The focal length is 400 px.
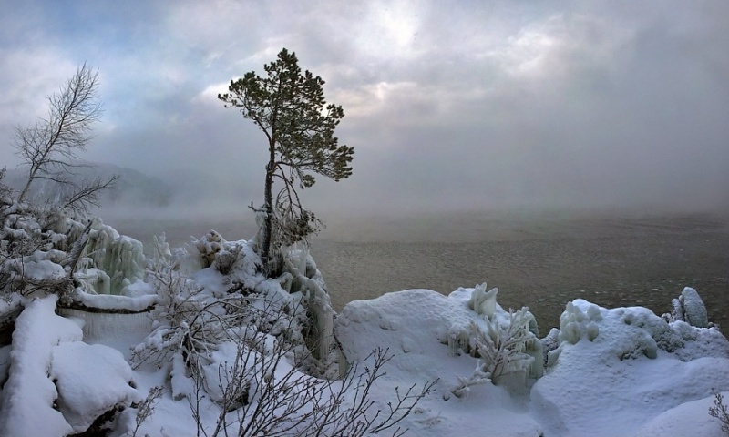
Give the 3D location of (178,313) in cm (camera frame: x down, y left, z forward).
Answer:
(227, 444, 945)

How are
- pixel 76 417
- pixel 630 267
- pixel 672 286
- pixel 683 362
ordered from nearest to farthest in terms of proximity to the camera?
1. pixel 76 417
2. pixel 683 362
3. pixel 672 286
4. pixel 630 267

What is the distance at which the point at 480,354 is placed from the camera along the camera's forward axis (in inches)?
456

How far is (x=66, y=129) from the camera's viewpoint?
18.5m

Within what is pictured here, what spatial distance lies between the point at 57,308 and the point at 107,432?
11.0 ft

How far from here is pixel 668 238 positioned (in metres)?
61.2

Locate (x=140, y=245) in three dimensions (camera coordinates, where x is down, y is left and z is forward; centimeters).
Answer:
(101, 842, 1492)

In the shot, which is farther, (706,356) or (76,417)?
(706,356)

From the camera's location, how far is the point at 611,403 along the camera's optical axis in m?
10.4

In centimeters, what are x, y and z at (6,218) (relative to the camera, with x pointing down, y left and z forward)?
(1, 1039, 1152)

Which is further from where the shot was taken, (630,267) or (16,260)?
(630,267)

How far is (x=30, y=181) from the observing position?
16.8m

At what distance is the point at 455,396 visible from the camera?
10.4 meters

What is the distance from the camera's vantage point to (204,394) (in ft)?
25.1

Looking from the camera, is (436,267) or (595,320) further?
(436,267)

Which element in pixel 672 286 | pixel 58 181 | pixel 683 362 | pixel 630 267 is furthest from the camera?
pixel 630 267

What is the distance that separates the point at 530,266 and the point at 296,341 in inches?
1452

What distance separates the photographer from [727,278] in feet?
119

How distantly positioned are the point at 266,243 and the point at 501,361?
8.36 meters

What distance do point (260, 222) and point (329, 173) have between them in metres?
3.05

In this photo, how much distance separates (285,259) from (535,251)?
4417 centimetres

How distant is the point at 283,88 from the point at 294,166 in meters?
2.76

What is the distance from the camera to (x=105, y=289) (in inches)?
488
